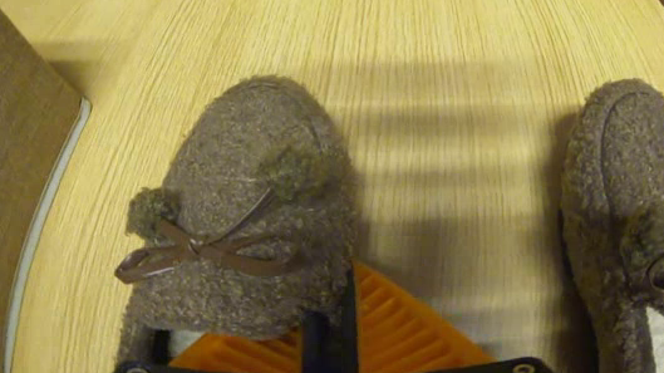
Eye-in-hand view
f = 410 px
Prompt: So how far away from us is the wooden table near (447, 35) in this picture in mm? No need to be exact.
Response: 240 mm

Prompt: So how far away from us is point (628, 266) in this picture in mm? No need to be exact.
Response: 117 mm

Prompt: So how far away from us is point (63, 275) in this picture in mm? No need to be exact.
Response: 206 mm

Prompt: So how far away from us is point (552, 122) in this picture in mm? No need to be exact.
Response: 208 mm

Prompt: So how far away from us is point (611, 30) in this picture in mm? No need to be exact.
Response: 224 mm

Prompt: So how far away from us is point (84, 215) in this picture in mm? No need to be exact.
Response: 221 mm

